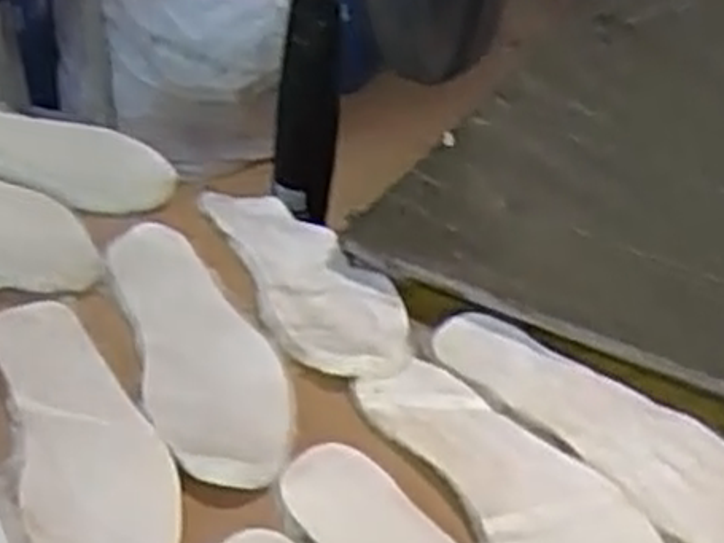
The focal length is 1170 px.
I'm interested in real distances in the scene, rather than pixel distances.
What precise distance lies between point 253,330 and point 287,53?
1.061 m

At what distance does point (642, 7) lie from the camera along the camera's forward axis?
1204 millimetres

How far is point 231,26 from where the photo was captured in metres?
1.923

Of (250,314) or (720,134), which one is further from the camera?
(720,134)

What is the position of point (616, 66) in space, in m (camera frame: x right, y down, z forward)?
(0.258, -0.208, 1.183)

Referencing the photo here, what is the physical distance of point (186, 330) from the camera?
0.826 metres

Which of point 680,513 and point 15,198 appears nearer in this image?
point 680,513

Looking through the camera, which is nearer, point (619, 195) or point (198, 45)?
point (619, 195)

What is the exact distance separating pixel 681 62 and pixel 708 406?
1.398 ft

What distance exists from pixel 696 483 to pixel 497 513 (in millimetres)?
137

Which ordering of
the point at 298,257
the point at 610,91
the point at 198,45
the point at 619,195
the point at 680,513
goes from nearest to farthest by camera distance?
the point at 680,513, the point at 298,257, the point at 619,195, the point at 610,91, the point at 198,45

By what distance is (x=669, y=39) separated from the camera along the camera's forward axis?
116.0cm

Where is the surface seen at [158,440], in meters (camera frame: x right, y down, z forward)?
(-0.130, 0.108, 0.743)

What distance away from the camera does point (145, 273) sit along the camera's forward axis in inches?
34.71

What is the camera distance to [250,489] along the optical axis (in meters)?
0.730

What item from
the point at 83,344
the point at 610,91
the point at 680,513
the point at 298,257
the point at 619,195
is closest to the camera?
the point at 680,513

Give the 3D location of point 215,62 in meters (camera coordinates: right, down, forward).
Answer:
(-0.241, -0.343, 1.913)

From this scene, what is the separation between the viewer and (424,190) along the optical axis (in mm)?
950

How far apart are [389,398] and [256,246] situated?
0.631ft

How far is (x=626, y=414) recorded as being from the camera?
79.2cm

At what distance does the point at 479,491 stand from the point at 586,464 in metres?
0.070

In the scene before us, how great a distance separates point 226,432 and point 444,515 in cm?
15.0

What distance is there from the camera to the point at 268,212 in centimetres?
96.0
